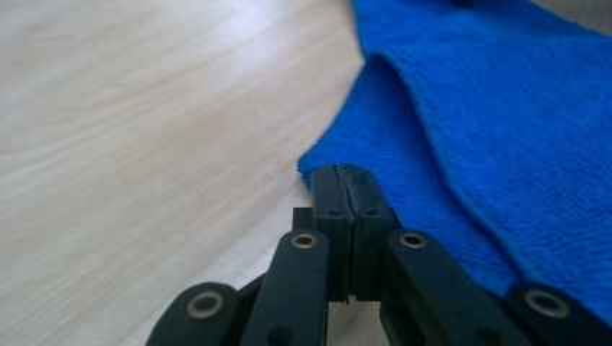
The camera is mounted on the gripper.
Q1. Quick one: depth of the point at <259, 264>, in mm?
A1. 109mm

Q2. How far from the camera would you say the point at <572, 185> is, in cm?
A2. 9.9cm

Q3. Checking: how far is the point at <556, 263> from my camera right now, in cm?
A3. 8.9cm

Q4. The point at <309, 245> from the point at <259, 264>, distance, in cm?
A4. 4.5cm

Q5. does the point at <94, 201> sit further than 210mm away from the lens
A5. no

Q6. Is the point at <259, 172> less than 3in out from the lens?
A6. no

